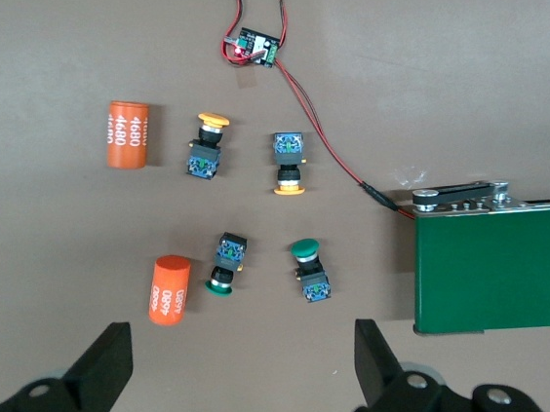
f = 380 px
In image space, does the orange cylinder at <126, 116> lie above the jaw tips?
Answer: Yes.
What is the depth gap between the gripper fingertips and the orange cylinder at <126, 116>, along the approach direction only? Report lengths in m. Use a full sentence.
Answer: The forward offset of the orange cylinder at <126, 116> from the gripper's fingertips along the tool axis is 0.292 m.
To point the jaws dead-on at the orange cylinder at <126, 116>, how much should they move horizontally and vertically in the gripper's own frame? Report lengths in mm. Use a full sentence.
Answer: The in-plane displacement from the gripper axis to the orange cylinder at <126, 116> amounts to 159 mm left and 120 mm up.
